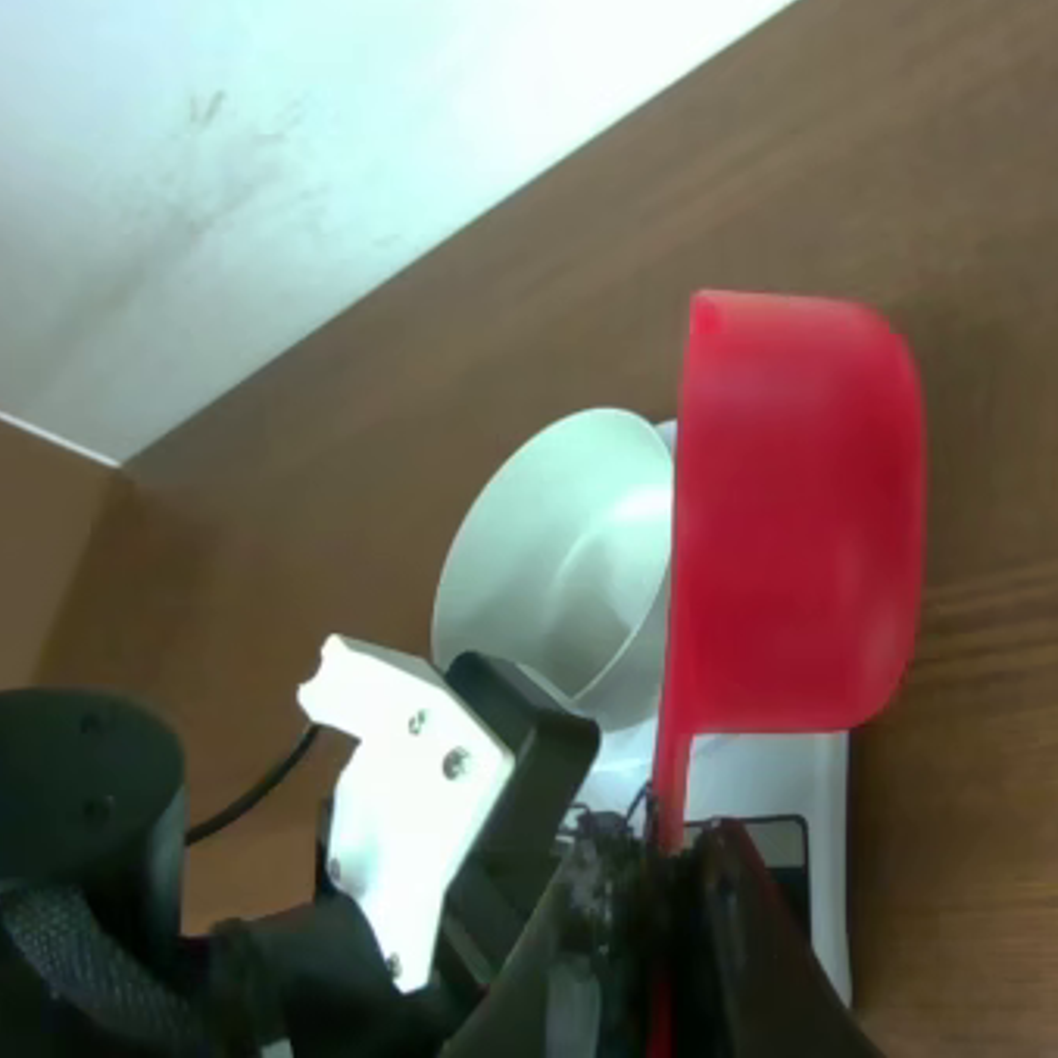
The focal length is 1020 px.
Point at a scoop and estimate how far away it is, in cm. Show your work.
Position in the image: (797, 575)
Opposite edges: (674, 569), (920, 586)
Apparent span = √((920 - 674)² + (586 - 569)²) = 247 px
Actual span ≈ 2.4 cm
Distance from the camera = focal length · actual span / apparent span = 1020 · 2.4 / 247 = 9.9 cm
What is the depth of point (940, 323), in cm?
39.8
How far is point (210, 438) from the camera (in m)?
0.909
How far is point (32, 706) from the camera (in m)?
0.211
